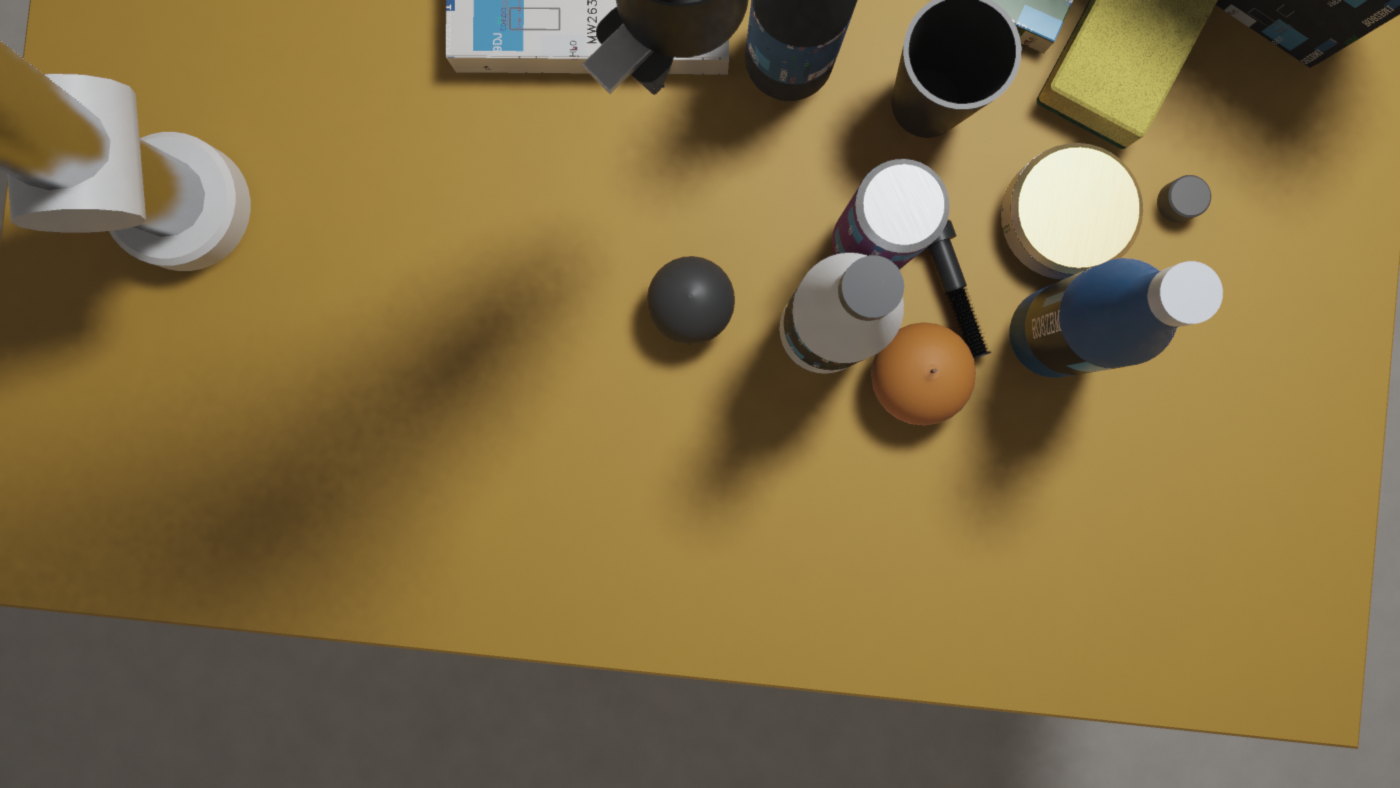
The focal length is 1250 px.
nearest to cam (the can @ (893, 213)|pixel (1217, 444)): The can @ (893, 213).
nearest to cam (the ball @ (690, 300)|pixel (801, 764)): The ball @ (690, 300).
nearest to cam (pixel (1110, 321)|pixel (1314, 1)): Pixel (1110, 321).
est. distance the can @ (893, 213) to the cylinder @ (1184, 199): 236 mm.
viewer distance to pixel (555, 204): 832 mm.
depth to the cylinder @ (1184, 199): 809 mm.
range to the cup @ (953, 64): 812 mm.
